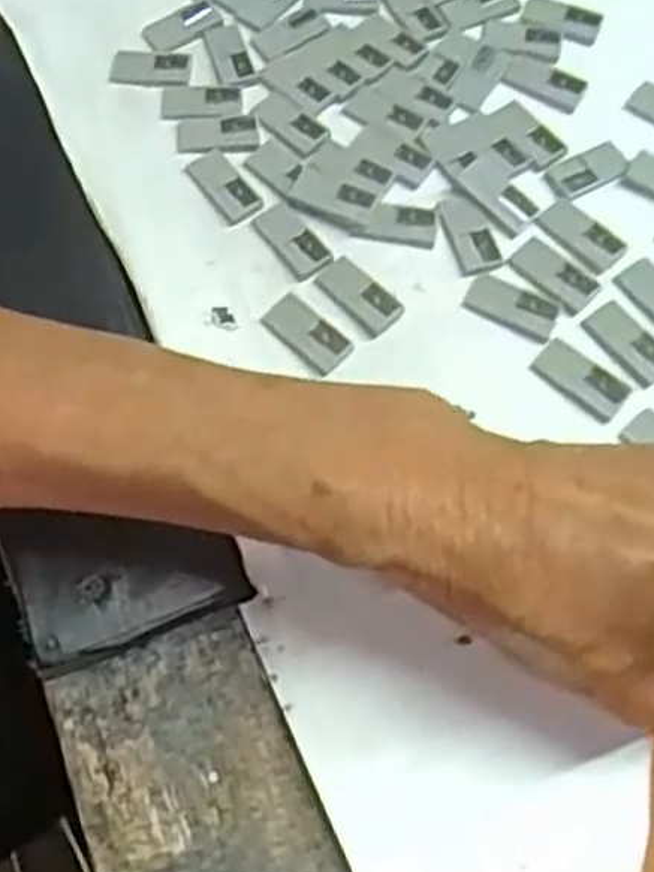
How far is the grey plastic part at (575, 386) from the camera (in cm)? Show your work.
Edges: (541, 351), (620, 408)
True span ≈ 2.9 cm
Span in pixels = sqrt((620 - 541)^2 + (408 - 351)^2) = 97 px
Focal length ≈ 1000 px
Distance = focal length * true span / span in pixels = 1000 * 2.9 / 97 = 29.9 cm
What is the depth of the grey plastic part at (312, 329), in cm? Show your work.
Edges: (274, 304), (339, 364)
True span ≈ 2.7 cm
Span in pixels = sqrt((339 - 274)^2 + (364 - 304)^2) = 88 px
Distance = focal length * true span / span in pixels = 1000 * 2.7 / 88 = 30.7 cm
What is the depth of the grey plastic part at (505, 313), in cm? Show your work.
Edges: (470, 285), (555, 326)
True span ≈ 3.0 cm
Span in pixels = sqrt((555 - 470)^2 + (326 - 285)^2) = 94 px
Distance = focal length * true span / span in pixels = 1000 * 3.0 / 94 = 31.9 cm
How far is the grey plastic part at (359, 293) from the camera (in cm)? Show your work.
Edges: (328, 265), (391, 326)
True span ≈ 2.8 cm
Span in pixels = sqrt((391 - 328)^2 + (326 - 265)^2) = 88 px
Distance = focal length * true span / span in pixels = 1000 * 2.8 / 88 = 31.8 cm
